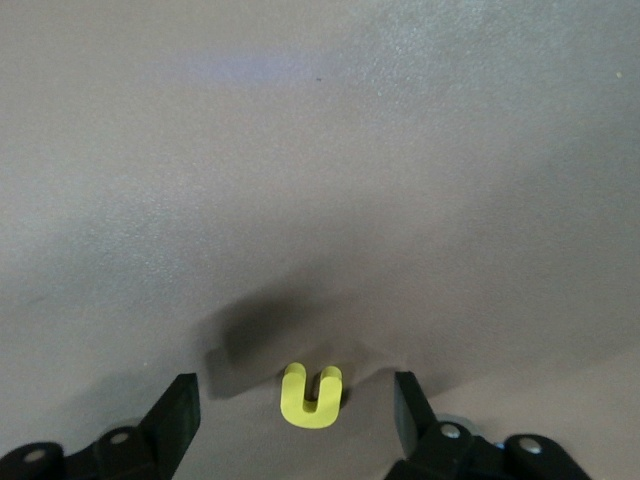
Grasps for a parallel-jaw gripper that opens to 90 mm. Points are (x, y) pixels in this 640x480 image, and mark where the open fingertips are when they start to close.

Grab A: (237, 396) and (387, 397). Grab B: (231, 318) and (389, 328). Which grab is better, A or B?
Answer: A

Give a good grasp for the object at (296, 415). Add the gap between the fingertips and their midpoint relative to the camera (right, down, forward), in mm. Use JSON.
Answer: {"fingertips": [[257, 390], [365, 398]], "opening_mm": 44, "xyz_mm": [-4, 62, 157]}

